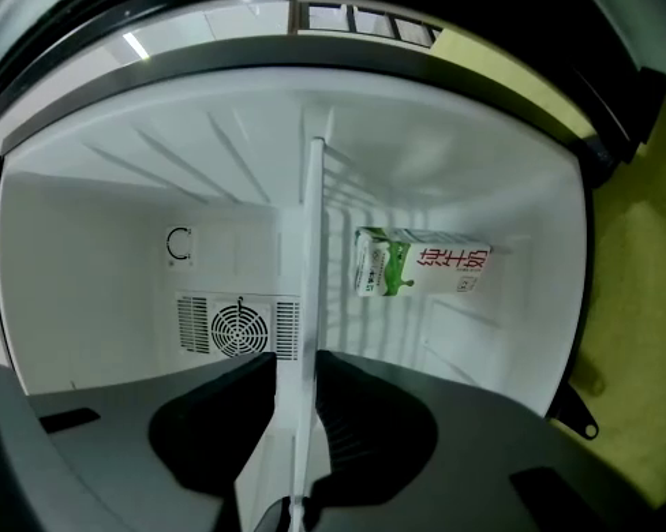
the green-and-white milk carton @ (421,261)–the round fan grille @ (238,328) distance (millimetres) ... 232
measured distance pixel (239,194) to pixel (172,334) (millimetres) ... 242
pixel (292,338) to pixel (389,317) straight line (millimetres) ... 137
farther one between the green-and-white milk carton @ (421,261) and pixel (389,317) ... pixel (389,317)
